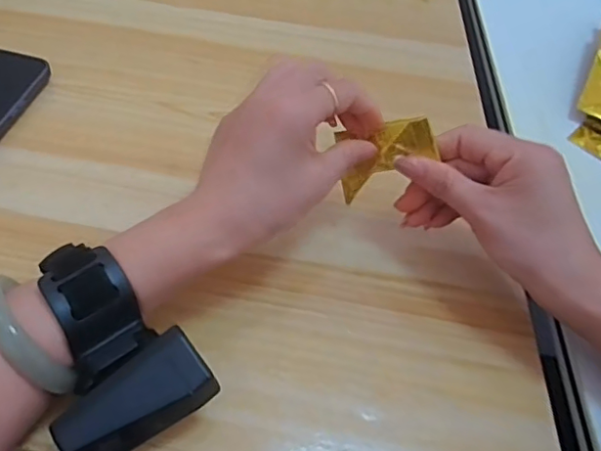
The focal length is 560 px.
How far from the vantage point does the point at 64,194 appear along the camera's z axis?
13.77 inches

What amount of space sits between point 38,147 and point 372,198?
237 mm

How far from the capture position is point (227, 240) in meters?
0.277

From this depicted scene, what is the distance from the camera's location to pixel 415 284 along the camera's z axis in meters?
0.355

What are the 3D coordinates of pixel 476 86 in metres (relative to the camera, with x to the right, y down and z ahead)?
(0.149, -0.122, 0.491)

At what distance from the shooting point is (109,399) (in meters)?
0.247

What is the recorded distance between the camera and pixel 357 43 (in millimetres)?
502

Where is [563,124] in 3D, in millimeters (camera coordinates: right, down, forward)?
(204, -82, 462)

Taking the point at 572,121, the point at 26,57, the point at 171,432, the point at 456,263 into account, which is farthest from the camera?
the point at 572,121

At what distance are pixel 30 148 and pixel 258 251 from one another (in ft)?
0.581

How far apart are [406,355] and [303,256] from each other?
8.0 cm

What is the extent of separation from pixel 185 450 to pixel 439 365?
0.143 meters

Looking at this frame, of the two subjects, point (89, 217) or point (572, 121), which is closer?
point (89, 217)

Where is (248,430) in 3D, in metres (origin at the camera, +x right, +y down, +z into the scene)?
(-0.027, 0.099, 0.285)

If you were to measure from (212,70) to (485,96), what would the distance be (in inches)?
9.21

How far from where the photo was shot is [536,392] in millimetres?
329

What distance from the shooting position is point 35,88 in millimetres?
394

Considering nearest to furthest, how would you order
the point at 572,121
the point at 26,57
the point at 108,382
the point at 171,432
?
the point at 108,382, the point at 171,432, the point at 26,57, the point at 572,121

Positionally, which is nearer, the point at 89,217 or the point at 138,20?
the point at 89,217

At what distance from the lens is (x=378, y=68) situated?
0.488 meters

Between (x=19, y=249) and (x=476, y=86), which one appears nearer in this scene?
(x=19, y=249)

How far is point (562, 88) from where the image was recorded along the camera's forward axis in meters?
0.490

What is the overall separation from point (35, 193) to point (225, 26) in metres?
0.238
